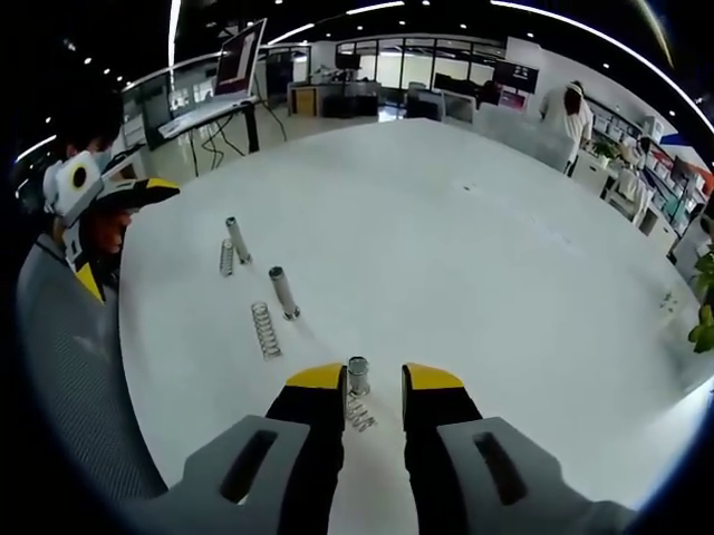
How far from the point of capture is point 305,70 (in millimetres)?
3730

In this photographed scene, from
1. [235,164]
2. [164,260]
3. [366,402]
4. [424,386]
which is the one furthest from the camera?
[235,164]

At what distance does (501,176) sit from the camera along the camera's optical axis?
0.493 metres

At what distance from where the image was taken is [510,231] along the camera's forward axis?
1.051 ft

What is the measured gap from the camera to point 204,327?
18.8cm

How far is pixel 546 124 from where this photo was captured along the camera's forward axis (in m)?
0.635

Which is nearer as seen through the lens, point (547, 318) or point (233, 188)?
point (547, 318)

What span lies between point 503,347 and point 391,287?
12.9 centimetres

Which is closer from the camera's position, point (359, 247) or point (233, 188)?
point (359, 247)

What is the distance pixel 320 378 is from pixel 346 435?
0.287ft

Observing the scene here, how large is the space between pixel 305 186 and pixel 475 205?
298mm

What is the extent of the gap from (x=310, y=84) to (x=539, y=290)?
17.675 ft

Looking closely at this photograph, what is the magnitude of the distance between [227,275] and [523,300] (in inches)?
13.42

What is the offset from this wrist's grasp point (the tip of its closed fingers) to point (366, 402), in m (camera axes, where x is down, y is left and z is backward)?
(0.043, 0.004, -0.029)

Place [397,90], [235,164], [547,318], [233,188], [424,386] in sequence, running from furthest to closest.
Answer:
1. [397,90]
2. [235,164]
3. [233,188]
4. [547,318]
5. [424,386]

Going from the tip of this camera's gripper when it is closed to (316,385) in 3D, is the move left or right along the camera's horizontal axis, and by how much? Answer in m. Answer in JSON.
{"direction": "left", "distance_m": 0.024}

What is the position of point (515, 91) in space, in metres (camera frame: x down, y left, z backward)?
(-2.392, -2.085, -2.128)

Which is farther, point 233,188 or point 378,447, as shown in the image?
point 233,188

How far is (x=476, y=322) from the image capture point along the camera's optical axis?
0.677 feet

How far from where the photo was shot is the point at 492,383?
0.161 metres

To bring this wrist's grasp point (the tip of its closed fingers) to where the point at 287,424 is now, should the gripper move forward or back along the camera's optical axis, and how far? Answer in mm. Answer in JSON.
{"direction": "back", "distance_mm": 67}

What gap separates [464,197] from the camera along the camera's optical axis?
15.18 inches

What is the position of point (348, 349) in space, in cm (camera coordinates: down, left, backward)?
(7.2, 1.5, -18.7)

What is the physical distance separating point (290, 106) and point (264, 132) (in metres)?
1.518

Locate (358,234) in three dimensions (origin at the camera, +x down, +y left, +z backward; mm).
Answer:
(-36, 10, -295)

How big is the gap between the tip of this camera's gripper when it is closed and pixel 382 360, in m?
0.059

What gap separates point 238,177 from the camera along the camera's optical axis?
42.7 cm
